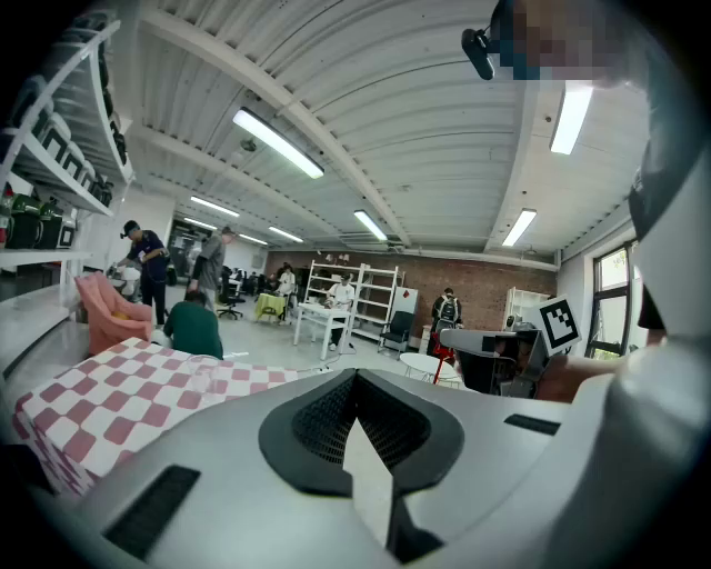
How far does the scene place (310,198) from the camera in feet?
10.610

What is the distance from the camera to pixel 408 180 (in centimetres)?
214.3

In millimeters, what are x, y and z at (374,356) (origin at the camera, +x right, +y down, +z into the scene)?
(412, 1388, 3161)

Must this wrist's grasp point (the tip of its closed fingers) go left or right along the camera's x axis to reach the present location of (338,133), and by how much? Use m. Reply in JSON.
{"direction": "left", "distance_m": 0.191}

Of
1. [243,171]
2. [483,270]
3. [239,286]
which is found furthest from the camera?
[239,286]

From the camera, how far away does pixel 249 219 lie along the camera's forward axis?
185.12 inches

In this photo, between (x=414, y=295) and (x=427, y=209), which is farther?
(x=414, y=295)

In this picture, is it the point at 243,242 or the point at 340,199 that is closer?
the point at 340,199

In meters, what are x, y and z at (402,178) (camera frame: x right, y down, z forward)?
(0.701, -1.554, 2.131)

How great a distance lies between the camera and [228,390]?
42.7 centimetres

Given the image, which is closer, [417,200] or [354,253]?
[417,200]

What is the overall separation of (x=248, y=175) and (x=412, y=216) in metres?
3.299

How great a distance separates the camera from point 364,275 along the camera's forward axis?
4860 millimetres

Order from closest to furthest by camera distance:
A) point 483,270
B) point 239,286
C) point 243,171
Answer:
point 243,171, point 483,270, point 239,286

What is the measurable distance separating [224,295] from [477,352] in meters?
4.383

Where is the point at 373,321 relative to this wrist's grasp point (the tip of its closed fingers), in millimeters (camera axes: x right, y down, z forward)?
(509, 882, 4208)

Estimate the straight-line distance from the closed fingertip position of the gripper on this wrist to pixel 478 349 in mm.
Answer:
168

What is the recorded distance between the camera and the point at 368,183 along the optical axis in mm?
2308

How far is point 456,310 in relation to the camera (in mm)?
3239

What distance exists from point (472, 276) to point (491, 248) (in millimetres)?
865

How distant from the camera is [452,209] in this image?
2.527m

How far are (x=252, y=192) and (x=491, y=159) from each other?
169.41 inches

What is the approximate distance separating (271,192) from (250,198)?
96.2cm

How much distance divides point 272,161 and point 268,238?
150.33 inches

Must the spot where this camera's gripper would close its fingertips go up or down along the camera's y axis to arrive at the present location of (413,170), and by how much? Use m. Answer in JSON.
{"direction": "up", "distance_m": 1.600}

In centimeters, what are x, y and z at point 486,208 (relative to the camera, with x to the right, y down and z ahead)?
(214.2, -126.4, 217.4)

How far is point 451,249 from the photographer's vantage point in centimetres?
396.0
